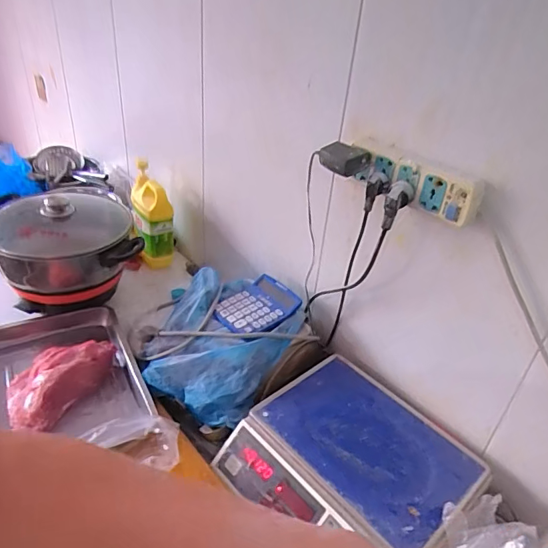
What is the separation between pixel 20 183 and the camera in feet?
4.29

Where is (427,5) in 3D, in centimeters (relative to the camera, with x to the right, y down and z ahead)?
(19.1, -33.5, 57.5)

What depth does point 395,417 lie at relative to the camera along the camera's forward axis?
0.79 metres

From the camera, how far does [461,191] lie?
0.61 m

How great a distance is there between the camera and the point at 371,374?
0.90m

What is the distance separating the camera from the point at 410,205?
0.67 meters

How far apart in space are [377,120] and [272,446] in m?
0.54

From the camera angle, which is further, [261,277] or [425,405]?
[261,277]

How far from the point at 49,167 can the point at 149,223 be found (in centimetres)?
51.4

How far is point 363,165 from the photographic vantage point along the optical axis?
0.70 m

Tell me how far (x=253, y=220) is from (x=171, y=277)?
339mm

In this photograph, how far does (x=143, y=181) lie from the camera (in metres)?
1.16

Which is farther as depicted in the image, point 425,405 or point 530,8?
point 425,405

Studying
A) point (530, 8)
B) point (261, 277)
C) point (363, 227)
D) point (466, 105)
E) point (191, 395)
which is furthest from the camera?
point (261, 277)

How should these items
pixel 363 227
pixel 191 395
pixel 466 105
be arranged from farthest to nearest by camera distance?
pixel 191 395, pixel 363 227, pixel 466 105

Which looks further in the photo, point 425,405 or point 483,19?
point 425,405

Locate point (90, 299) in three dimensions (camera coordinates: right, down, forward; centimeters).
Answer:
(-39.6, 5.4, 100.5)

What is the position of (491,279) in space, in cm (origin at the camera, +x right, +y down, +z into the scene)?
(31.1, 0.8, 66.1)

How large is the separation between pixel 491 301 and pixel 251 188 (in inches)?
33.42

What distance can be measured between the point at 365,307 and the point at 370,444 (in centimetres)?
24.9

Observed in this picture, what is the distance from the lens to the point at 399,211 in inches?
26.99

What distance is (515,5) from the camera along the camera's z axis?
509mm

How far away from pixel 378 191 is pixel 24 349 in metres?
0.77
